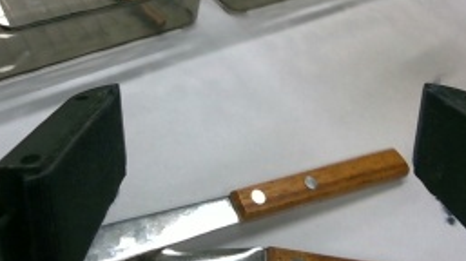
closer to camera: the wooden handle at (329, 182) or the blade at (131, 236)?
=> The blade.
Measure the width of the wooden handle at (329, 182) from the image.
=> About 0.5 in.
